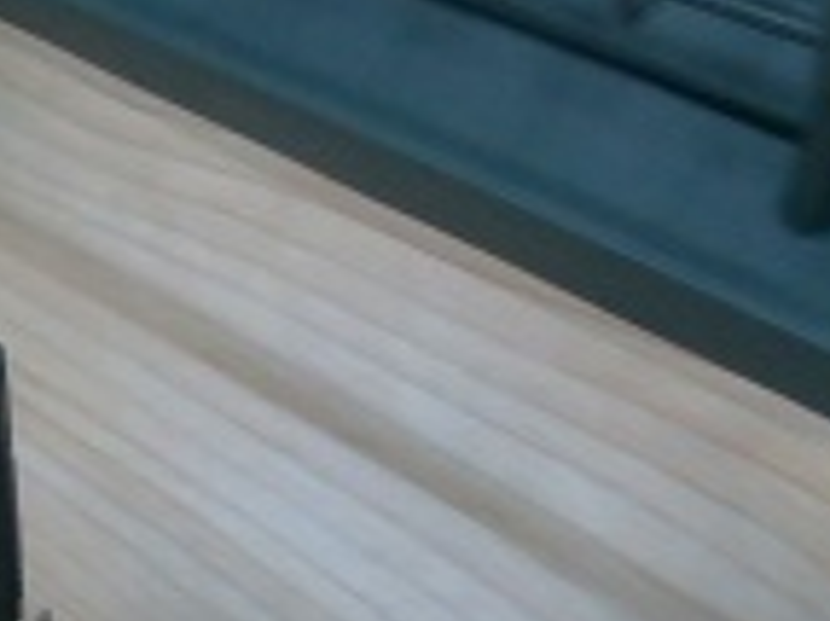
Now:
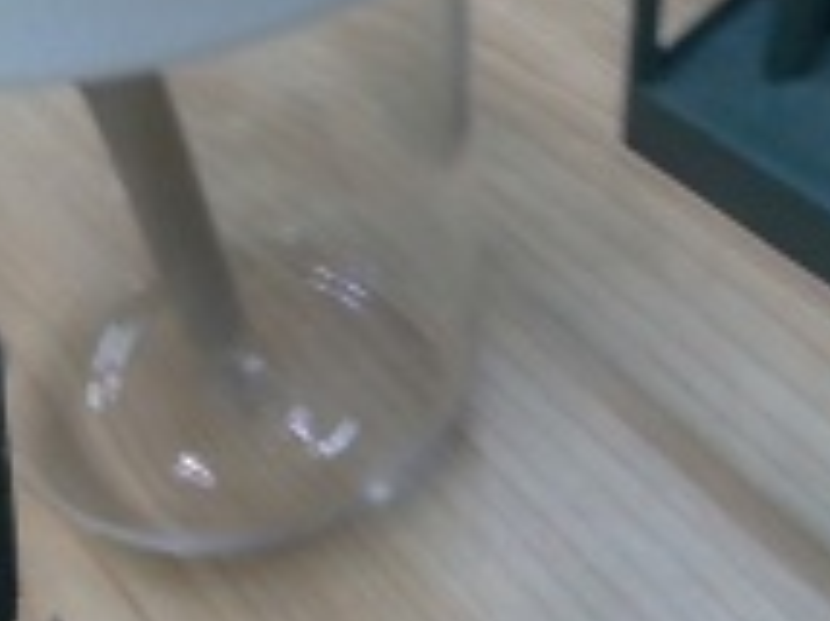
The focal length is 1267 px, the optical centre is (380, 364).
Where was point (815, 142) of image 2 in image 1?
out of view
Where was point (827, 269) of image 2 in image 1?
out of view
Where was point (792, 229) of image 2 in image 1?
out of view
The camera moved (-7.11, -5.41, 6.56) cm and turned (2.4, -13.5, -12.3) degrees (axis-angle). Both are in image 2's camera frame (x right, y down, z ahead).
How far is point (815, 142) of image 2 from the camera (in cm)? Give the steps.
In image 1: out of view, so can't triangulate
Depth ≈ 19.7 cm
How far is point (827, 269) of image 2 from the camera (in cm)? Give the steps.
In image 1: out of view, so can't triangulate
Depth ≈ 19.5 cm
